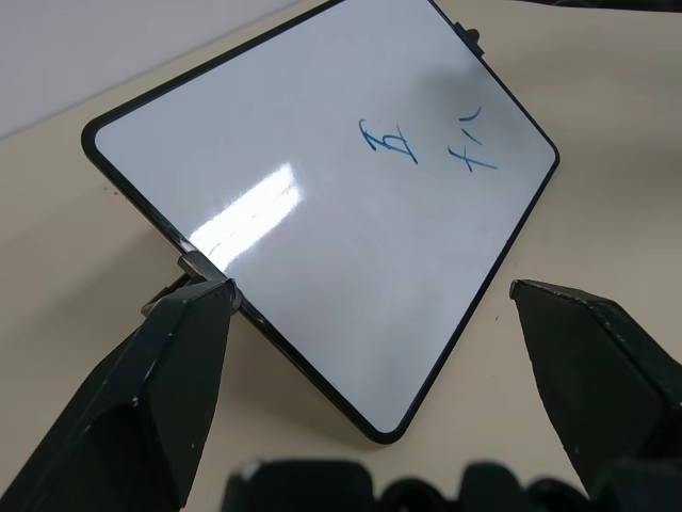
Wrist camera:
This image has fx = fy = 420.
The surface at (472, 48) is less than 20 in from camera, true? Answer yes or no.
yes
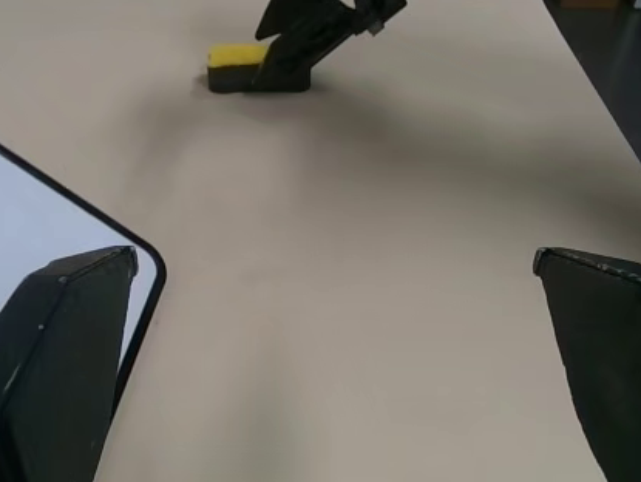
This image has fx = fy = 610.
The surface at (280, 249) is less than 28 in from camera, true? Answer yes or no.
yes
